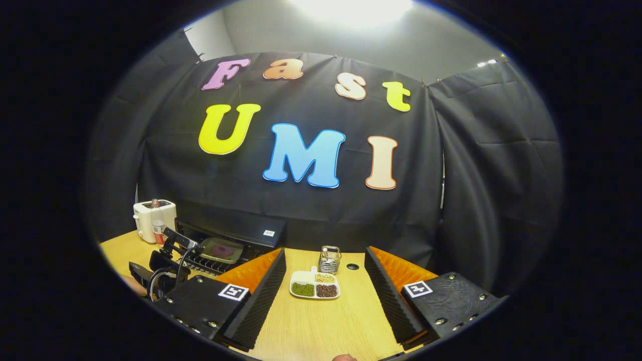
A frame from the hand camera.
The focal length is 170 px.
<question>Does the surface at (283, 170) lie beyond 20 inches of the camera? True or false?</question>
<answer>true</answer>
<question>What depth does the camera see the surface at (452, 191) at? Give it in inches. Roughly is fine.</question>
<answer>around 25 inches</answer>
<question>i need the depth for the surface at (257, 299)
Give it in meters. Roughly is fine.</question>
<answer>around 0.06 meters</answer>
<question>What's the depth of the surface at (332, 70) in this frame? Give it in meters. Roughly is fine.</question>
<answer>around 0.73 meters</answer>
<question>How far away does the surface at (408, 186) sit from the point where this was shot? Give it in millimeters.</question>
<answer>around 724 millimeters</answer>
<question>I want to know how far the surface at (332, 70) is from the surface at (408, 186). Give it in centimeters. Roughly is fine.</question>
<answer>around 86 centimeters</answer>
